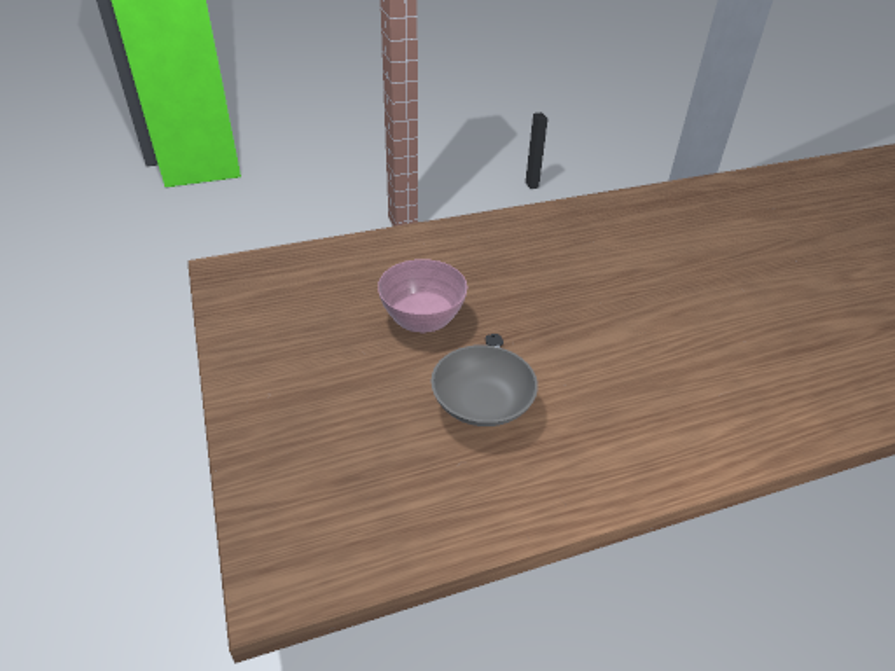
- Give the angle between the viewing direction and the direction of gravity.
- Around 48°
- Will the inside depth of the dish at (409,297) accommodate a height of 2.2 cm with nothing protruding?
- Yes
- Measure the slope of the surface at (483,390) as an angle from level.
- Around 0°
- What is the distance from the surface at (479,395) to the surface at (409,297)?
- Around 18.9 cm
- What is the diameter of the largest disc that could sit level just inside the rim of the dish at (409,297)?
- Around 10.6 cm
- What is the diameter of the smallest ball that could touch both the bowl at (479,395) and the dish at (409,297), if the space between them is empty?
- Around 5.4 cm
